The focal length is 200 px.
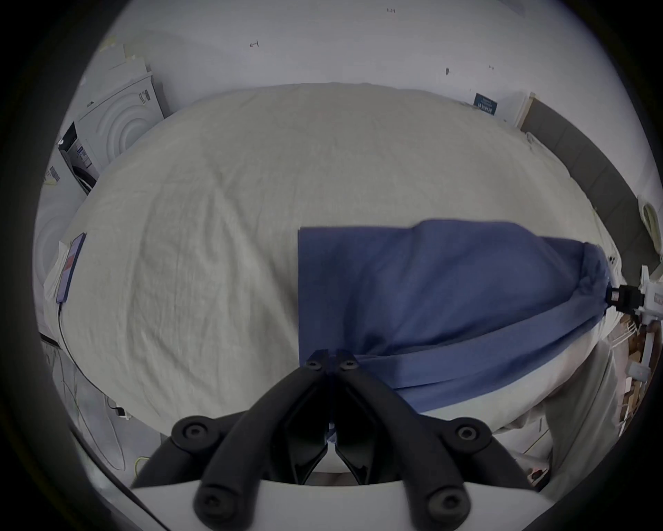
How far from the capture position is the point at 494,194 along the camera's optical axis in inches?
9.23

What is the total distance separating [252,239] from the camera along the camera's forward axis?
0.176 m

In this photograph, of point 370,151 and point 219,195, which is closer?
point 219,195

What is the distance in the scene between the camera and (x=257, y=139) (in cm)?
27.5

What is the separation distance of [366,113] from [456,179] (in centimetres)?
26.0

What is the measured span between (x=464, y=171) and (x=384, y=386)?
34.1 cm

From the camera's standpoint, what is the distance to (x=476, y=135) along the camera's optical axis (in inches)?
14.49

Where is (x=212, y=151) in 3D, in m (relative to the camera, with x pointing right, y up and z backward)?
(-0.210, 0.202, -0.264)

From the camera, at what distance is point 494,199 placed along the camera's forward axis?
0.743 feet

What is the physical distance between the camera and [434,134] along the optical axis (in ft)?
1.044

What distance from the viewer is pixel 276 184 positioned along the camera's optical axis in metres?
0.215

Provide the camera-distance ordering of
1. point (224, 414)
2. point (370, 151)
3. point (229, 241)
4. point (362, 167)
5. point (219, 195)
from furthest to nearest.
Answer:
1. point (370, 151)
2. point (362, 167)
3. point (219, 195)
4. point (229, 241)
5. point (224, 414)

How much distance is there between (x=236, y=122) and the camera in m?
0.328

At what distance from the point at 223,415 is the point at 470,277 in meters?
0.233

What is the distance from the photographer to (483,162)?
28.3 centimetres

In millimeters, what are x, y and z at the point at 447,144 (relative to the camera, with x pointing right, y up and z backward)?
(231, 245, -300)

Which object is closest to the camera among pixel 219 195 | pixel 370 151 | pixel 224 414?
pixel 224 414

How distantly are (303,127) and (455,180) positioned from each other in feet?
0.903

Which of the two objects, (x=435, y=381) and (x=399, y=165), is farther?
(x=399, y=165)

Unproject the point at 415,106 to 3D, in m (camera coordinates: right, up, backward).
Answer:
(0.256, 0.493, -0.437)

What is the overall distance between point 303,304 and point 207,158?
30.4 centimetres

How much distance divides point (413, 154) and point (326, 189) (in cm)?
17.0

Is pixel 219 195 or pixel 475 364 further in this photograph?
pixel 219 195
